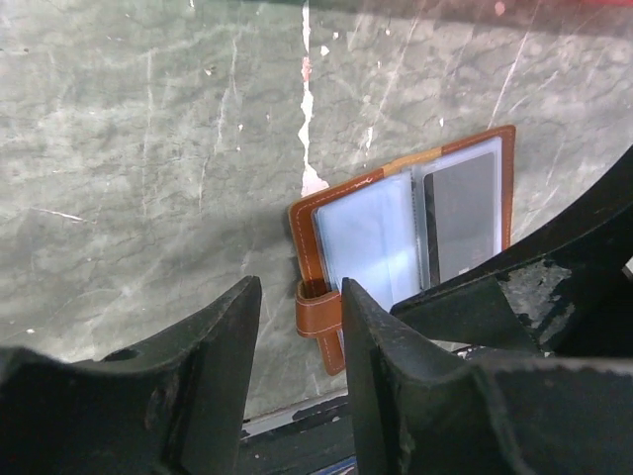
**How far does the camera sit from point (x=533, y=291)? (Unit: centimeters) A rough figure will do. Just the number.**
15

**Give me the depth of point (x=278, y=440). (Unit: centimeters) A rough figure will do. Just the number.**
24

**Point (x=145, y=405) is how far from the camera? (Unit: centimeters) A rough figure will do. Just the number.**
5

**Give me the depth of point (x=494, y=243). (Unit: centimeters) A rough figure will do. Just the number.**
25

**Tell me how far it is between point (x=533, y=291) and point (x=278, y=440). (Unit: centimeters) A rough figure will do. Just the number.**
17

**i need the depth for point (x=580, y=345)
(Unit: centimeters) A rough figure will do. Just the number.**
16

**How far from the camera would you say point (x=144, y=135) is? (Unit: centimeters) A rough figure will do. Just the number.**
15

